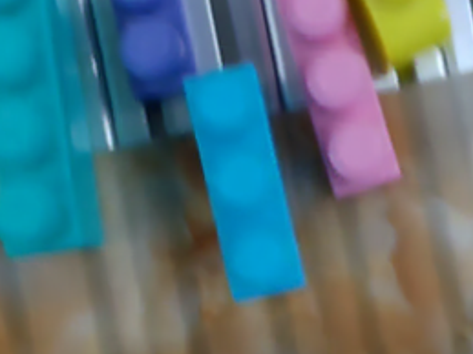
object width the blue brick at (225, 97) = 29 mm
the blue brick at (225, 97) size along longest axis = 93 mm
